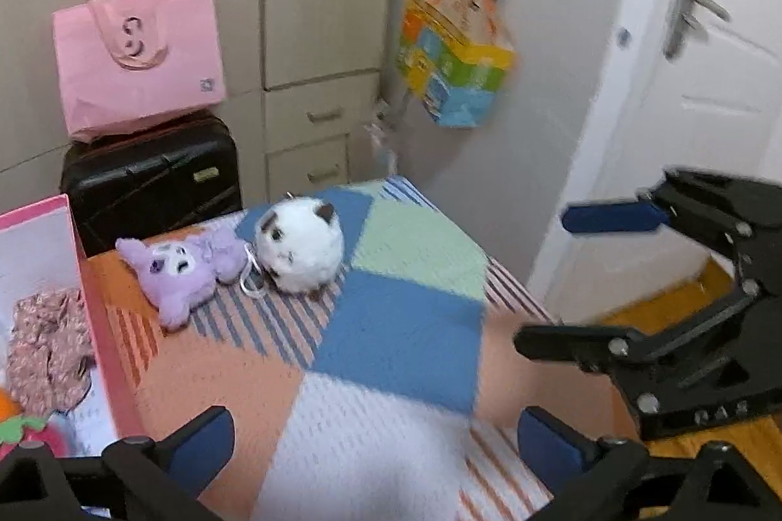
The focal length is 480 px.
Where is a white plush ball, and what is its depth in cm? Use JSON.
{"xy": [299, 237], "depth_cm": 34.9}
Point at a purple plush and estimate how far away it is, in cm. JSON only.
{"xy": [177, 275], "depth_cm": 34.8}
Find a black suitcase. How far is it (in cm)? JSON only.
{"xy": [170, 176], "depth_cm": 80.3}
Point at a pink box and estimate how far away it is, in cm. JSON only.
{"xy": [19, 243], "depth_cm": 28.7}
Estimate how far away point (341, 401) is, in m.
0.327
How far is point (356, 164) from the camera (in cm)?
131.3
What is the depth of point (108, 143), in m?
0.793
